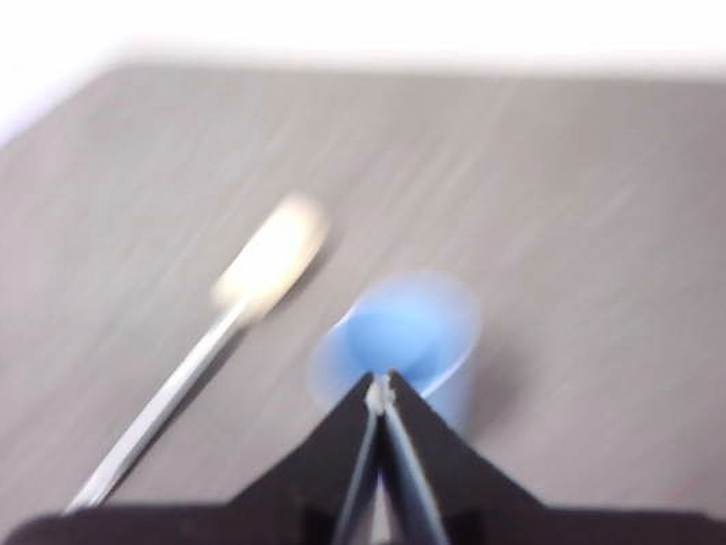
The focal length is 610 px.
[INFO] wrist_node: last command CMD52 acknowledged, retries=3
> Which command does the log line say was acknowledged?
CMD52
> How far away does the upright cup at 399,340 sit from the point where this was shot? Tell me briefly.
Approximately 40.6 cm.
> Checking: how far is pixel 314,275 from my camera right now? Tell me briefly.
Looks like 55.9 cm.
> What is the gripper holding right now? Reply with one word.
Nothing
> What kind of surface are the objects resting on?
They are on a flat, grey-brown surface that looks like a tabletop.
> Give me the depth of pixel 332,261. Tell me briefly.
I'd estimate 56.8 cm.
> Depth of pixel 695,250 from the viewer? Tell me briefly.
Roughly 49.3 cm.
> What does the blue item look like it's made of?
Probably plastic
